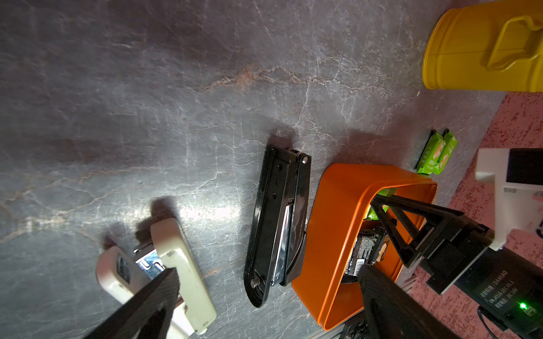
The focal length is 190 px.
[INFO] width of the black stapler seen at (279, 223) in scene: 5.7 cm.
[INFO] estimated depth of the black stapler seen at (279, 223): 17.1 cm.
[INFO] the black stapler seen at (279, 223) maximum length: 13.7 cm.
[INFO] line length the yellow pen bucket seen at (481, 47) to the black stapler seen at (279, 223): 28.0 cm.
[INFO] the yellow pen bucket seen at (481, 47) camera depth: 20.6 cm.
